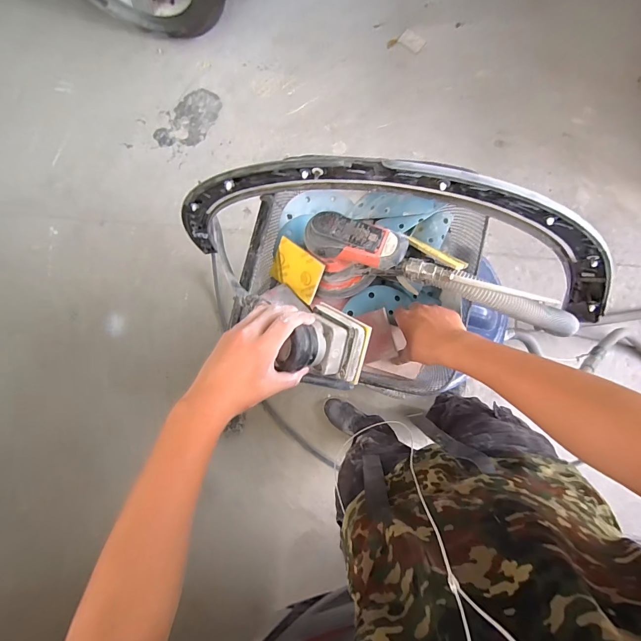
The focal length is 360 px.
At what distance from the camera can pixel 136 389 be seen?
1.419 metres

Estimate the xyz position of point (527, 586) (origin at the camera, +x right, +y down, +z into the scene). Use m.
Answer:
(0.154, 0.197, 0.268)

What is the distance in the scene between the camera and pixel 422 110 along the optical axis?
147.2cm

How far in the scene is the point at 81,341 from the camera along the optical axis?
4.502ft

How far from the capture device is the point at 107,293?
1.363 m

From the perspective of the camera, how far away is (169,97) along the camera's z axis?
1.450 metres

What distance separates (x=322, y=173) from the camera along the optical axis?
0.519 m

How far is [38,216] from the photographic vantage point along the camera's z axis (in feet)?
4.445

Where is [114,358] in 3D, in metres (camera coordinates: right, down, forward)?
(-0.793, 0.148, 1.395)

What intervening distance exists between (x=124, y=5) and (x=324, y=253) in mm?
1553

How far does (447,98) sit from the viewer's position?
1474 mm

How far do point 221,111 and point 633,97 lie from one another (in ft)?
5.539

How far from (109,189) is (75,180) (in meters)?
0.143

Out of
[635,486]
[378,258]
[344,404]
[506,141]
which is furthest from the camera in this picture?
[506,141]

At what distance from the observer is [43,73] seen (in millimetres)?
1473

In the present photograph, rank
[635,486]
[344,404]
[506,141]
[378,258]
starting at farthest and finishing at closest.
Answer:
1. [506,141]
2. [344,404]
3. [378,258]
4. [635,486]

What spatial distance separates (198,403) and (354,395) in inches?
39.44

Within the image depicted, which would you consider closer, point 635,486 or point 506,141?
point 635,486

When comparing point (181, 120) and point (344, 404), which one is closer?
point (344, 404)

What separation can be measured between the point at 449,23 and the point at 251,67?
825mm

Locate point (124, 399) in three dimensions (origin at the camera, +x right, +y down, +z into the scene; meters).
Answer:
(-0.770, 0.312, 1.425)

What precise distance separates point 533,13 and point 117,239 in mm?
1884

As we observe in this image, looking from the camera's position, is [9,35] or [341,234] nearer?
[341,234]
